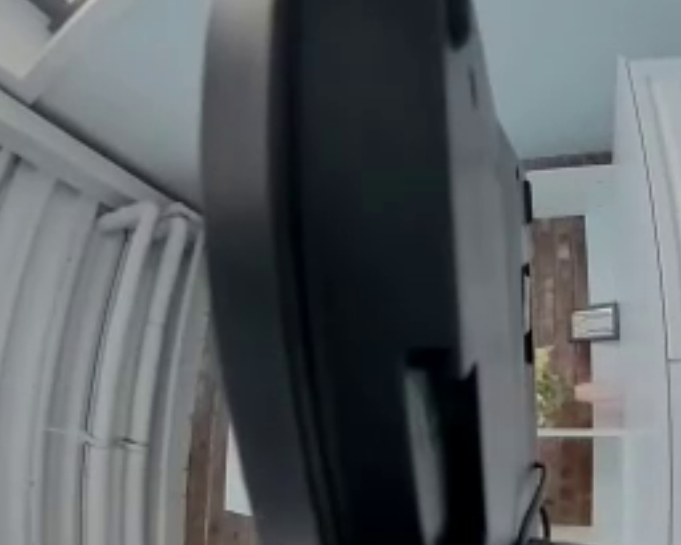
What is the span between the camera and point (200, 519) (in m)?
1.60

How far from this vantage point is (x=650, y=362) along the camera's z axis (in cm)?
47.2

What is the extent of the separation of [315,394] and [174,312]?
1988 millimetres

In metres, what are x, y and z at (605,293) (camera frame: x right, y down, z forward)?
(0.723, 0.041, 0.953)

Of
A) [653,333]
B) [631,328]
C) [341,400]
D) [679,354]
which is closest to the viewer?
[341,400]

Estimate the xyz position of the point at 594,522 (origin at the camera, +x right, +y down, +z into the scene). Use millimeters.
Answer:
(603, 636, 748)

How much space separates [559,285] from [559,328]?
14.3 cm

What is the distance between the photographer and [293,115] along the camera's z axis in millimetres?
50

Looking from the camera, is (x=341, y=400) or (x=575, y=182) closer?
(x=341, y=400)

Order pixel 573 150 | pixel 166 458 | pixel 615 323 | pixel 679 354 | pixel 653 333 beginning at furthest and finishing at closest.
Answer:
pixel 166 458, pixel 573 150, pixel 615 323, pixel 653 333, pixel 679 354

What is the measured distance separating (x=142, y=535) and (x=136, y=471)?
0.26 m

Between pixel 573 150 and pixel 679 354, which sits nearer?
pixel 679 354

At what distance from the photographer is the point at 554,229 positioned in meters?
1.21

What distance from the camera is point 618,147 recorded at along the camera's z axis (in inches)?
30.33

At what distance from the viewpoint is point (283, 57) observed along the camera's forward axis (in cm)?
5.1

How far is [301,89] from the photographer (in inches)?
1.99

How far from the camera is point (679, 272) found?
428mm

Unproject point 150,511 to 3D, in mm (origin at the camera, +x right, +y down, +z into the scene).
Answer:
(-863, 944, 1568)

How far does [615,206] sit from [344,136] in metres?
1.09

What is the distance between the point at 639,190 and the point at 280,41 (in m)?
0.71

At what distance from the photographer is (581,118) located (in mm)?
1138

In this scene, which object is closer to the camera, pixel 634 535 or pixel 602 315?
pixel 634 535

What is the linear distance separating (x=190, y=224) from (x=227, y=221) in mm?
2027
